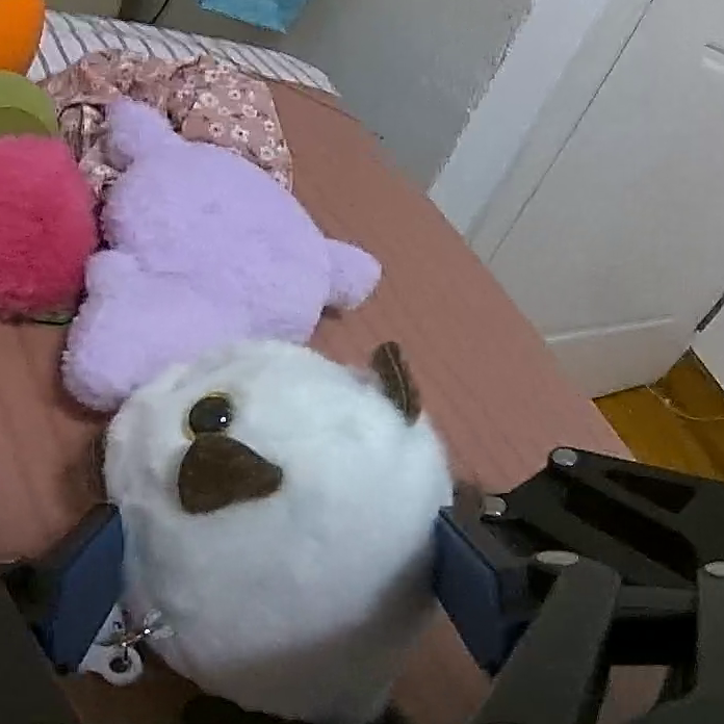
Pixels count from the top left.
If this were one lens of a stereo pair, which would show the larger disparity between left and right images: the pink ball or the white plush toy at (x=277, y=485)?
Answer: The white plush toy
For a viewer looking at a mirror reflection of this photo, which item sits on the left-hand side, the white plush toy or the pink ball?
Answer: The white plush toy
Assuming identical actual sizes, which would cover more pixels: the pink ball or the white plush toy?
Answer: The white plush toy
From the camera's view, to catch the white plush toy before it topples sideways into the pink ball, put the support on its right or left side?
Answer: Left
